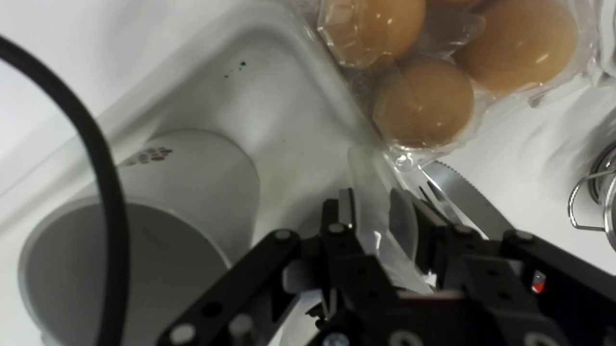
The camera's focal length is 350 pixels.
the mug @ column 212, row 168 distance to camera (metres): 0.164
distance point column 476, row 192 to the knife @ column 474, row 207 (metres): 0.010
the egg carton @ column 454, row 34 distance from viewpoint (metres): 0.146
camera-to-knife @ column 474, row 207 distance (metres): 0.231
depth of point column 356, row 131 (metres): 0.187
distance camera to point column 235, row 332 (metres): 0.083
